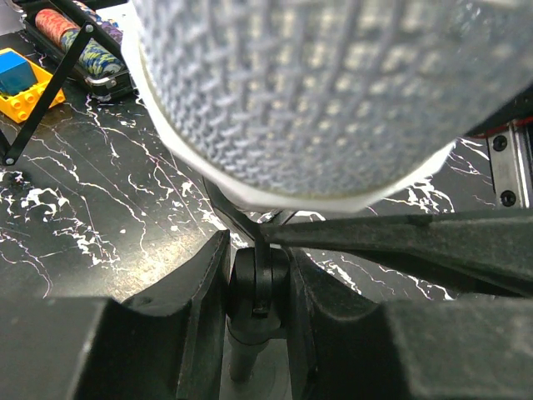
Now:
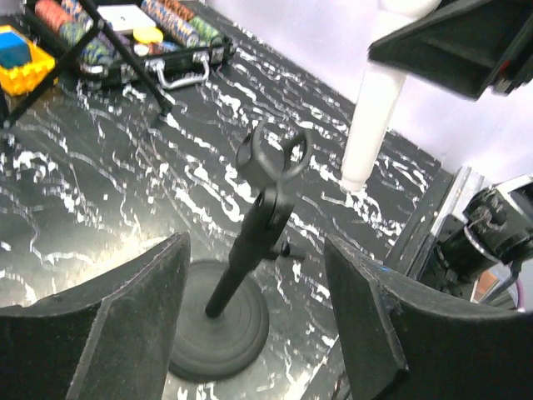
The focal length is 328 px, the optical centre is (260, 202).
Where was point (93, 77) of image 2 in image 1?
[100, 88]
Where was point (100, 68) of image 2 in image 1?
[106, 77]
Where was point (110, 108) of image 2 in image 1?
[123, 121]
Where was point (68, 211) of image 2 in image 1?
[82, 252]
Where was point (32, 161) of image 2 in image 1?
[41, 196]
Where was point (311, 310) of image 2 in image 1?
hidden
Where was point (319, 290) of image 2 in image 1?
hidden
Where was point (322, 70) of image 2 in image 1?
hidden
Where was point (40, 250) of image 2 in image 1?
hidden
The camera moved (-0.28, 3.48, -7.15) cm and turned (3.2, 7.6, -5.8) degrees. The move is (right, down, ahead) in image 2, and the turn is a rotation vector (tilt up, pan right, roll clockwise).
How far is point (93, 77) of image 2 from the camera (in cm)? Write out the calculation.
Match in image 1: (100, 88)
Lens distortion: small
With the camera's turn undone = (100, 88) rotated by (-3.2, -7.6, 5.8) degrees = (59, 82)
Shift in x = 59 - 93 = -34 px
Pixels from centre = 59 - 260 = -201 px
Depth = (focal length * move right - pixels from centre * move ahead) / shift = (328 * (-0.28) - (-201) * (-7.15)) / (-34) = (-91.84 - 1437.15) / (-34) = -1528.99 / (-34) = 45.0 cm
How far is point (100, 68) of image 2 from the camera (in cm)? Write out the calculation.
Match in image 1: (106, 77)
Lens distortion: small
With the camera's turn undone = (106, 77) rotated by (-3.2, -7.6, 5.8) degrees = (67, 72)
Shift in x = 67 - 100 = -33 px
Pixels from centre = 67 - 260 = -193 px
Depth = (focal length * move right - pixels from centre * move ahead) / shift = (328 * (-0.28) - (-193) * (-7.15)) / (-33) = (-91.84 - 1379.95) / (-33) = -1471.79 / (-33) = 44.6 cm
